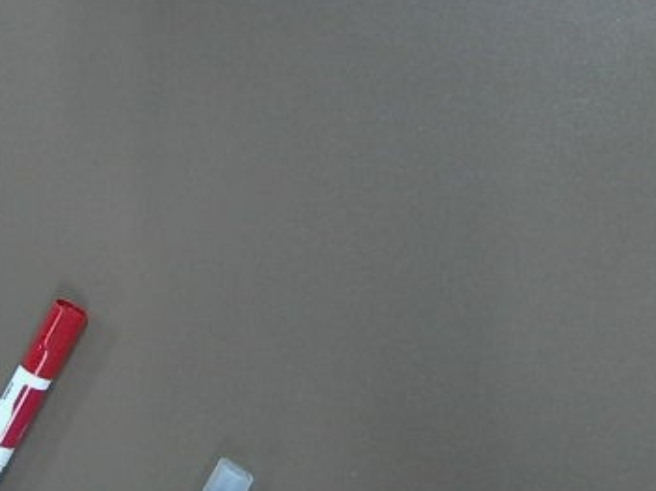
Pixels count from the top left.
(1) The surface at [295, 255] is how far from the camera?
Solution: 13.7 inches.
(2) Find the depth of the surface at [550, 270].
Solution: 13.1 inches.
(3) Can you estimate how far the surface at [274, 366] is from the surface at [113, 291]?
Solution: 3.0 inches.
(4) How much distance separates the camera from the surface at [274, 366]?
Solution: 13.6 inches.
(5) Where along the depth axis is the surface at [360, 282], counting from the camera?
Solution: 13.5 inches.
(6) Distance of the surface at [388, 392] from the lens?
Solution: 13.3 inches.
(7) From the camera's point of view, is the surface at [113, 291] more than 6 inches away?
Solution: Yes.
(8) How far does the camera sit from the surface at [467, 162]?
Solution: 13.4 inches.
